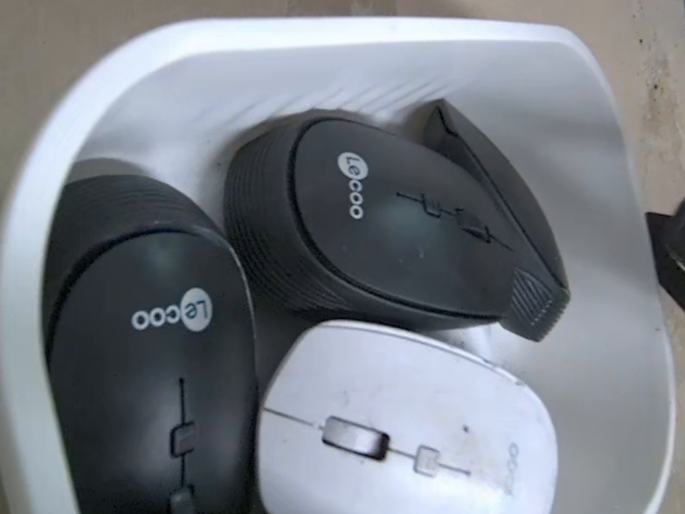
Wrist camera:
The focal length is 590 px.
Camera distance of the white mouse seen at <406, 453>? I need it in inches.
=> 5.2 inches
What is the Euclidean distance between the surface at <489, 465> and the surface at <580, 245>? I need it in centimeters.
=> 12.1 centimeters
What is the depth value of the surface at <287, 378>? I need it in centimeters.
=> 13.5 centimeters
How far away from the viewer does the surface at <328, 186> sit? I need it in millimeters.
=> 147 millimeters
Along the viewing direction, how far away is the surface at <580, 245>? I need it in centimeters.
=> 23.3 centimeters
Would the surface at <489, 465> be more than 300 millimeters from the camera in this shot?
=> No
